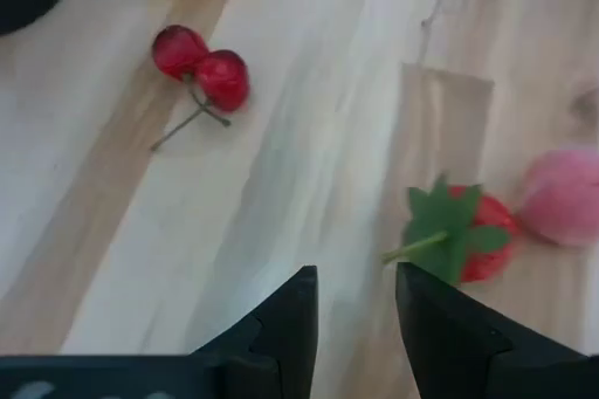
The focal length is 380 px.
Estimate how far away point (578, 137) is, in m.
0.152
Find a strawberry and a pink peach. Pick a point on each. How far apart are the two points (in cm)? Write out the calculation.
Strawberry: pixel (469, 234), depth ≈ 12.1 cm
Pink peach: pixel (576, 195), depth ≈ 12.9 cm
Offset across the image ≈ 4.2 cm
Depth offset = 12.9 - 12.1 = 0.8 cm
Straight-line distance = √(offset across the image² + depth offset²) = √(4.2² + 0.8²) = 4.3 cm
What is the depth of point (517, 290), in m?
0.136
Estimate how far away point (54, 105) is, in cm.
18.0
